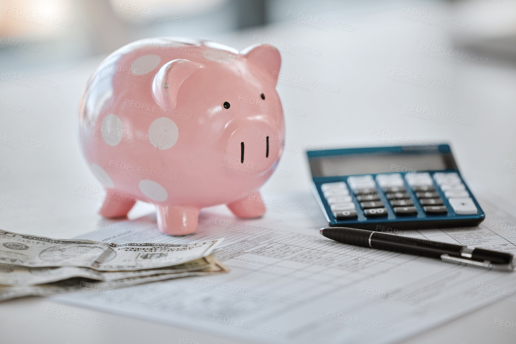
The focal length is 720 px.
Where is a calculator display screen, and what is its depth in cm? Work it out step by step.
Position in the image: (377, 163)
Edges: (311, 165), (452, 163)
Size in pixels = sqrt((452 - 311)^2 + (165 - 163)^2) = 141 px
True size: about 10.9 cm
Distance = focal length * true size / size in pixels = 720 * 10.9 / 141 = 55.7 cm
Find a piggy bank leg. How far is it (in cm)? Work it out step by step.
Position in the image: (177, 219)
Edges: (156, 216), (198, 221)
Size in pixels = sqrt((198 - 156)^2 + (221 - 216)^2) = 42 px
True size: about 2.9 cm
Distance = focal length * true size / size in pixels = 720 * 2.9 / 42 = 49.7 cm
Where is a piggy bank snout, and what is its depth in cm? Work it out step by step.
Position in the image: (251, 146)
Edges: (221, 145), (282, 146)
Size in pixels = sqrt((282 - 221)^2 + (146 - 145)^2) = 61 px
True size: about 4.0 cm
Distance = focal length * true size / size in pixels = 720 * 4.0 / 61 = 47.2 cm
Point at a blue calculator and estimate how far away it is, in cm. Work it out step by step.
Position in the image: (392, 188)
Edges: (313, 178), (477, 201)
Size in pixels = sqrt((477 - 313)^2 + (201 - 178)^2) = 166 px
True size: about 11.9 cm
Distance = focal length * true size / size in pixels = 720 * 11.9 / 166 = 51.6 cm
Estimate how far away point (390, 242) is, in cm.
44.0
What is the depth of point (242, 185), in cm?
48.3
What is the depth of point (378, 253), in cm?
44.0
